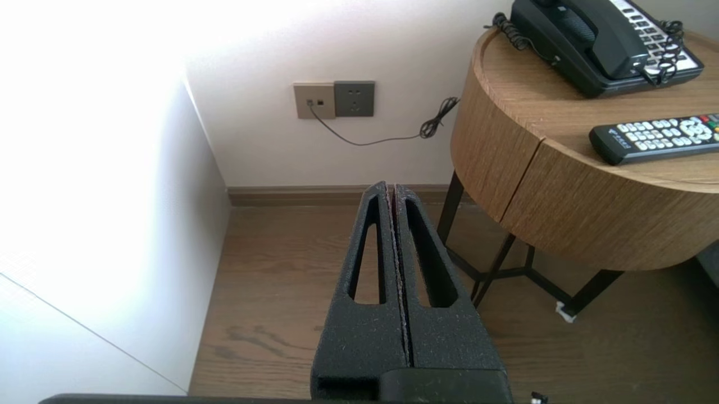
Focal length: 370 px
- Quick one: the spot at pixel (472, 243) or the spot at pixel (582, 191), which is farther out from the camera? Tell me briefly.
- The more distant is the spot at pixel (472, 243).
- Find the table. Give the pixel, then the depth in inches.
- (505, 164), 18 inches
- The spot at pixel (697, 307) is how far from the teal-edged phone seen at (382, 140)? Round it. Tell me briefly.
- This photo doesn't show any teal-edged phone.
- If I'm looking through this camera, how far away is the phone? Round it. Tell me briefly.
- It's 17 inches away.
